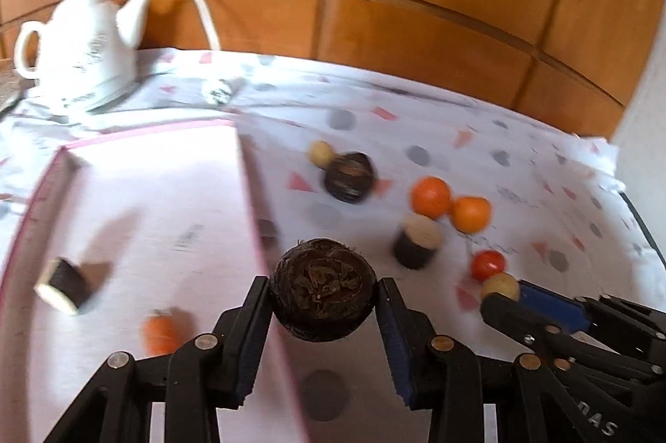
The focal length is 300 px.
Question: Right or left: which way would the white kettle need to move to be horizontally centred in the frame?
Answer: Right

Question: is the pink tray seen at column 148, row 208 farther from the camera than the dark wrinkled round fruit seen at column 324, row 295 or closer? one word please
Answer: Farther

Question: Keeping the pink tray seen at column 148, row 208 where it is, which way must the dark wrinkled round fruit seen at column 324, row 295 be moved to reach it, right or left?
Answer: Left

Question: With the gripper fingers opening to 0.7 inches, is the dark wrinkled round fruit seen at column 324, row 295 too wide to fit between them? Reply YES or NO.
Answer: YES

